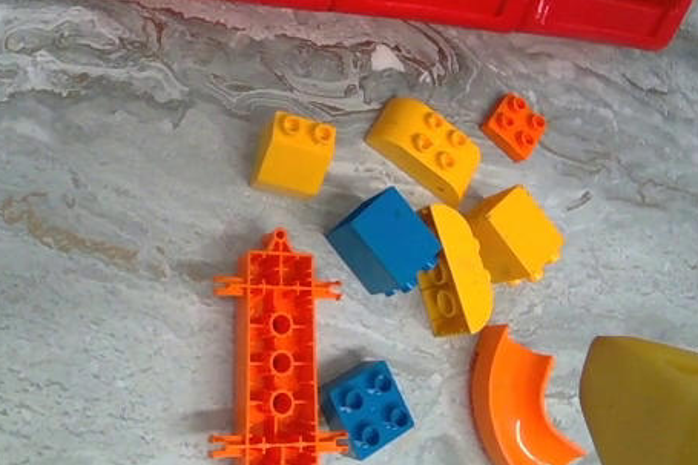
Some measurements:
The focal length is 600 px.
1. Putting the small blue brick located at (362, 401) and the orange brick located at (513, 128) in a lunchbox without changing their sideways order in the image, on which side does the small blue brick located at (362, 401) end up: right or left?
Left
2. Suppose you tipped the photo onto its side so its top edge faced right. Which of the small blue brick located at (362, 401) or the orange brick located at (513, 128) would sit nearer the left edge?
The small blue brick
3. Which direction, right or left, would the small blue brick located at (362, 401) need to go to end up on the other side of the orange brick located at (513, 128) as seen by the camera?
Right
